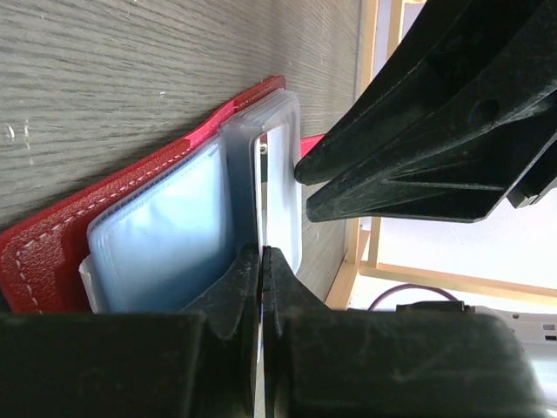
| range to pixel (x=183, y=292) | 108 millimetres |
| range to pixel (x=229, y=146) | 130 millimetres |
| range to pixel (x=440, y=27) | 138 millimetres |
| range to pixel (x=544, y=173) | 153 millimetres |
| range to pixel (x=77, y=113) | 77 millimetres |
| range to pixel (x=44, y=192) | 72 millimetres |
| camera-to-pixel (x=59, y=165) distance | 74 millimetres |
